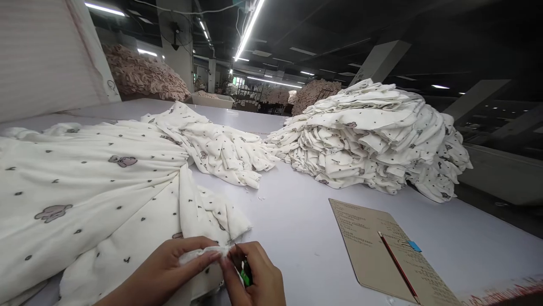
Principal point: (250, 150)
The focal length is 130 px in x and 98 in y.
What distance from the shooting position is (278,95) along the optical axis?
5.767 m

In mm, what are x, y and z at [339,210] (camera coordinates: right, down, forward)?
(338, 303, 507)

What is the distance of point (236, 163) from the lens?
59.6cm

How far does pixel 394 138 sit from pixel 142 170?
81.6cm

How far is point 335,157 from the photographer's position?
60.4 cm

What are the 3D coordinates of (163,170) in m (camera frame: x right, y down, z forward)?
(-0.264, 0.076, 0.401)

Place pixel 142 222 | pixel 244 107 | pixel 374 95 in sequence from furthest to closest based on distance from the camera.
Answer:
pixel 244 107, pixel 374 95, pixel 142 222

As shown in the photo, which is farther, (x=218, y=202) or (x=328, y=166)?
(x=328, y=166)

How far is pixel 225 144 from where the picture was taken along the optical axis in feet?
1.997

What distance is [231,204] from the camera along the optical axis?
404 mm

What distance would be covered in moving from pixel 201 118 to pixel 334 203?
0.771 m

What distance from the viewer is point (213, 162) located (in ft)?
1.942

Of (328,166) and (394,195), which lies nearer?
(328,166)

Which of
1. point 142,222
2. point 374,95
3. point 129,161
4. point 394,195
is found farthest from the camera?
point 394,195

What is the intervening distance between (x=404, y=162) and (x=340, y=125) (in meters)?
0.327

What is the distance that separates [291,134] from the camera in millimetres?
786

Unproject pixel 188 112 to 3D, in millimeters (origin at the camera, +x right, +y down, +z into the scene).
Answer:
(-323, -266, 689)

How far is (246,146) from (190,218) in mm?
474

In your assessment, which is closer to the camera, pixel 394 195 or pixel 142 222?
pixel 142 222

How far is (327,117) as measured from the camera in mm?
587

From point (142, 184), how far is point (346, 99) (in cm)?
83.3

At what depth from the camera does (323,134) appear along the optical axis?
0.604 metres

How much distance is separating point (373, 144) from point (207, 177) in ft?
2.242
